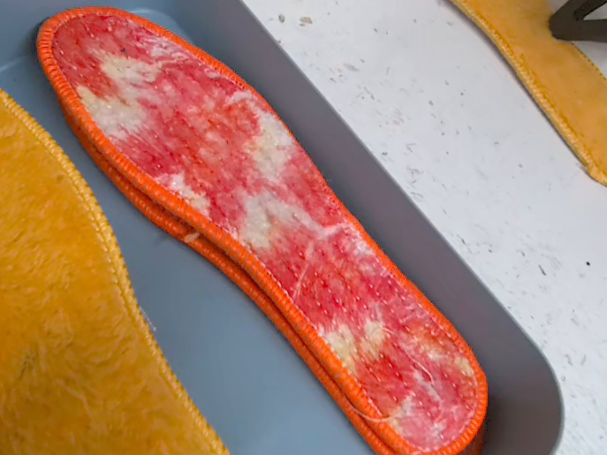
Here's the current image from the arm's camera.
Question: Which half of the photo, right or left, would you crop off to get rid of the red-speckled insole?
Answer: left

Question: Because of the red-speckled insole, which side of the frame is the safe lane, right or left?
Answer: right

